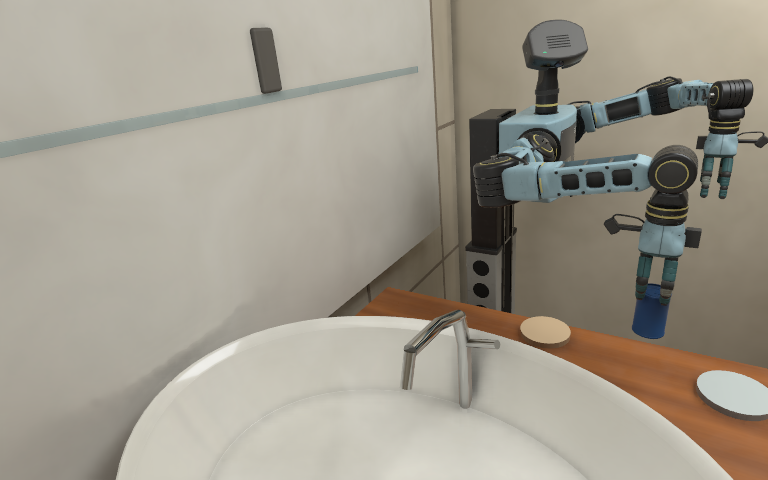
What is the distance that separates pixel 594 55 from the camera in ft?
5.472

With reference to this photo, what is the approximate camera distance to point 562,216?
195.1cm

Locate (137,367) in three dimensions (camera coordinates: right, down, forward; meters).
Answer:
(-0.444, 0.229, 0.829)

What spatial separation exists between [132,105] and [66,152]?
131mm

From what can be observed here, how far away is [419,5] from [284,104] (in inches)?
28.44

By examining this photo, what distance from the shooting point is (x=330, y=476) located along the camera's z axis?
796 mm

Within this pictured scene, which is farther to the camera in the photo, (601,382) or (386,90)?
(386,90)

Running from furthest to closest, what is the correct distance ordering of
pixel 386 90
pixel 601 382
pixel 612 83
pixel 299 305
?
pixel 612 83 > pixel 386 90 > pixel 299 305 > pixel 601 382

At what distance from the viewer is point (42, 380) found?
70.1cm

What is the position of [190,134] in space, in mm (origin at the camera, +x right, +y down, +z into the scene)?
(-360, -196, 858)

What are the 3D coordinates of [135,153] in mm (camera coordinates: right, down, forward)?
(-418, -146, 775)

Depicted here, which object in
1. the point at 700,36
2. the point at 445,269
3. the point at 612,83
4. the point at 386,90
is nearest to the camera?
the point at 386,90

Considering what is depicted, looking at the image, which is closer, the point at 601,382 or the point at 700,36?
the point at 601,382

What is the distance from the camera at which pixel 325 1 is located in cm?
111.9

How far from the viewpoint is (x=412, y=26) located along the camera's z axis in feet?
4.844

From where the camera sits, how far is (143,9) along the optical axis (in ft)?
2.479

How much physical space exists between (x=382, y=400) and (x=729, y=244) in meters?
1.482

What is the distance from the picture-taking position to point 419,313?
127.0cm

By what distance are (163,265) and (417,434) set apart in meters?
0.566

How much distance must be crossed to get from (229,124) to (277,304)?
435 millimetres

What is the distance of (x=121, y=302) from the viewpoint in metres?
0.789

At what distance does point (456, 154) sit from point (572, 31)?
92.4 cm

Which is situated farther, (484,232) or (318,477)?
(484,232)
